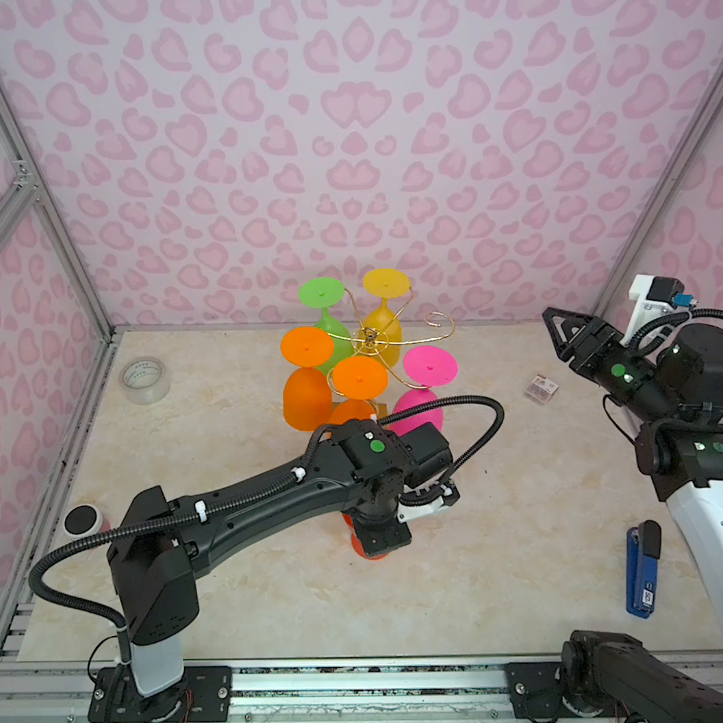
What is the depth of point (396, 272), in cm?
115.1
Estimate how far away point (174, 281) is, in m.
1.165
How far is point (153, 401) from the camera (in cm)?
112.1
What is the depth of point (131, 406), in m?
1.092
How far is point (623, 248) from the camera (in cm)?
110.5
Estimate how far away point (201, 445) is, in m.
1.033
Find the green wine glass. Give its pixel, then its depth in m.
(324, 293), 0.823 m
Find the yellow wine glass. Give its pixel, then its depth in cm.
(381, 341), 76.6 cm
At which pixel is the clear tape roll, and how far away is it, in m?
(144, 381), 1.125 m
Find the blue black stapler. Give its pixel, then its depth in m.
(641, 573), 0.829 m
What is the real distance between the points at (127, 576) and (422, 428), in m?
0.352
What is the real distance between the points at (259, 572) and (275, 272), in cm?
62.9
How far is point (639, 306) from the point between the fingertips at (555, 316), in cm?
10.9
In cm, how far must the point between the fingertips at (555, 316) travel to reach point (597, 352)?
11.0
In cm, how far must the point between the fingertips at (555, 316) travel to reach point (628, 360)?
12.4
